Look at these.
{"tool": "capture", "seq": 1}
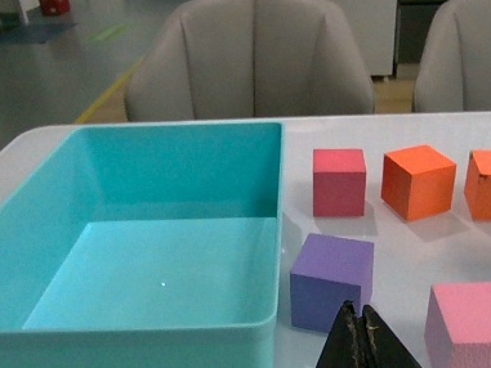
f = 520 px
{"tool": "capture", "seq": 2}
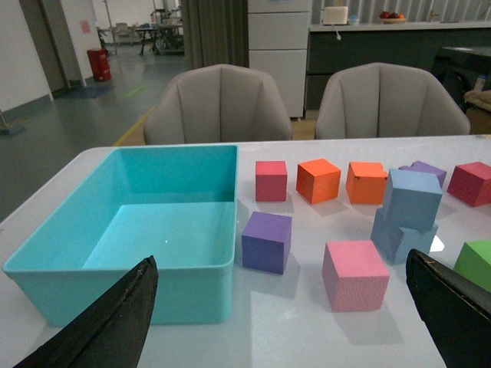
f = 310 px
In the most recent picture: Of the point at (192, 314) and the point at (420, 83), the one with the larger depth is the point at (420, 83).
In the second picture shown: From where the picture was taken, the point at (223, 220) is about 22 in away.
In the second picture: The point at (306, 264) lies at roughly 18 in from the camera.
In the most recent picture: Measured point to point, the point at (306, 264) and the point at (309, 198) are 6 in apart.
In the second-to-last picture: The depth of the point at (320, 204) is 23 in.
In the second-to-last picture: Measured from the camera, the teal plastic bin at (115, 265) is 21 in away.
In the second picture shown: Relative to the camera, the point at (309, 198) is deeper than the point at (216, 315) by 9 in.
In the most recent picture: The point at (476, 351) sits 3 in from the camera.
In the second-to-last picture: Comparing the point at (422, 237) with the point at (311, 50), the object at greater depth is the point at (311, 50).
